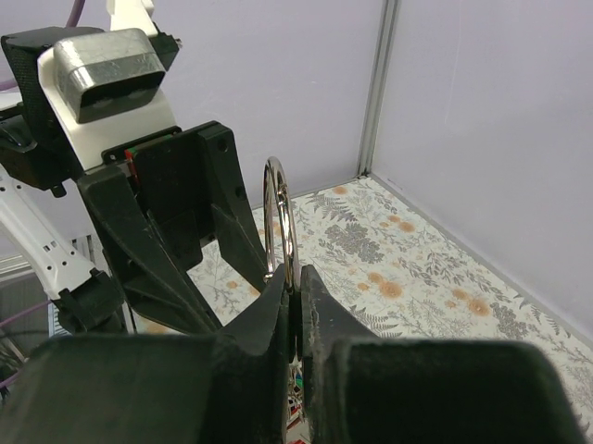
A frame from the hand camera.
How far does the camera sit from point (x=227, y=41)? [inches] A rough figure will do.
29 inches

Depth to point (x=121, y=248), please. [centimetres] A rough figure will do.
21 centimetres

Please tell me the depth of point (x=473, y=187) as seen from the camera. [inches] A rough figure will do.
32 inches

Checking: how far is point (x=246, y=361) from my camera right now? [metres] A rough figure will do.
0.04 metres

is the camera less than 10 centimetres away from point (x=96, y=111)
no

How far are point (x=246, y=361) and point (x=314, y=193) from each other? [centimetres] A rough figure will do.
95 centimetres

